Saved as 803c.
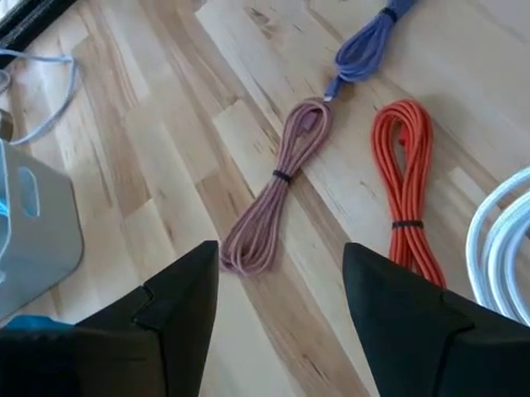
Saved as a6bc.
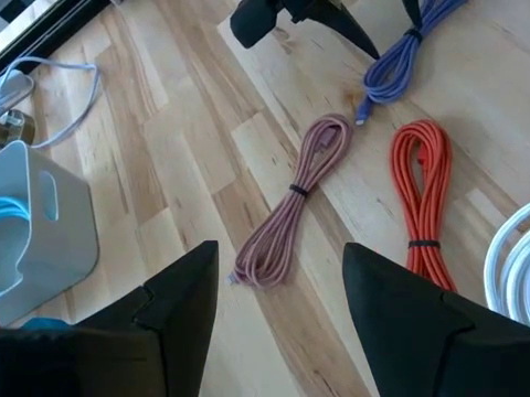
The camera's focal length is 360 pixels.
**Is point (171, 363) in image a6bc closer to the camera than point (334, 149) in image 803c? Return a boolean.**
True

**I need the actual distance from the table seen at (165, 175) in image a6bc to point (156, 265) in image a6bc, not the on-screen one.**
Roughly 9.3 cm

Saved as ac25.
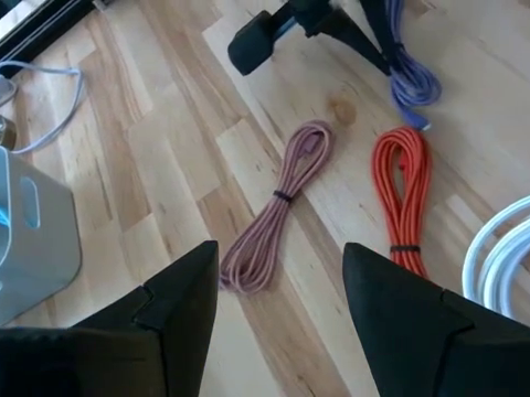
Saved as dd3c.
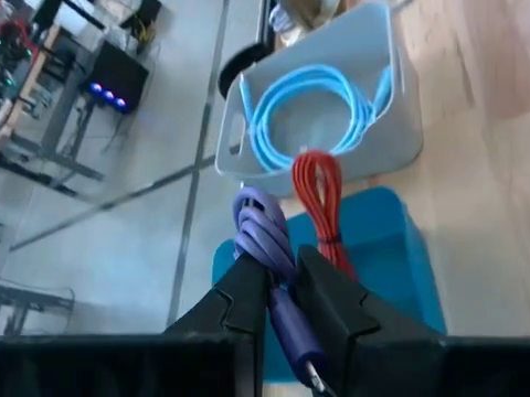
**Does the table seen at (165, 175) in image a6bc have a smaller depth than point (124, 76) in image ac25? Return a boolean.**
True

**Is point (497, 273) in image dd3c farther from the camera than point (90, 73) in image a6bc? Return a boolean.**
False

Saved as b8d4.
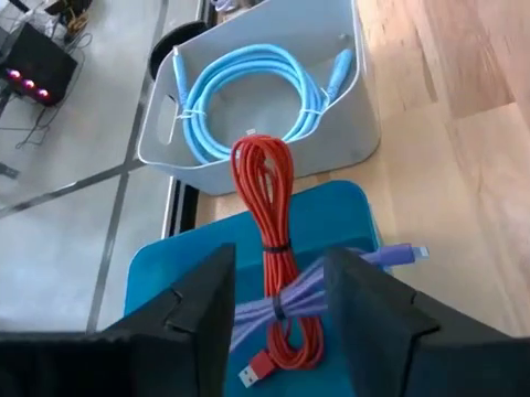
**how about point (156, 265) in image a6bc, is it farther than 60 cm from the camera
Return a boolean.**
False

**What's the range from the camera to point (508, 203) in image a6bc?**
Roughly 23.6 cm

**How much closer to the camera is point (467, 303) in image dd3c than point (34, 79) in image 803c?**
24.0 cm

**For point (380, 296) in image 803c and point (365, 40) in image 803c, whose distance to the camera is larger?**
Point (365, 40) in image 803c

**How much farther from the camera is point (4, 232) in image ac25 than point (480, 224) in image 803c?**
18.2 cm

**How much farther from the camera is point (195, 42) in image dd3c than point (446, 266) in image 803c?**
275.7 cm

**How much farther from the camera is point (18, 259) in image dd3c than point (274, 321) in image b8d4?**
366.2 cm

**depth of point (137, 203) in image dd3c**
Roughly 252.8 cm

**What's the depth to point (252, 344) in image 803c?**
Roughly 26.3 cm

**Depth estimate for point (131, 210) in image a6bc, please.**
Roughly 36.7 cm

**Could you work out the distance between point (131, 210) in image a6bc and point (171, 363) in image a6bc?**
Roughly 32.9 cm

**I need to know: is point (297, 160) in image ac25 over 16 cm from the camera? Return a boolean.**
True

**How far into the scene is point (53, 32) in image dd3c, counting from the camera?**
Roughly 306.9 cm

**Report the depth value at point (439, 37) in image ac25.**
Roughly 30.0 cm

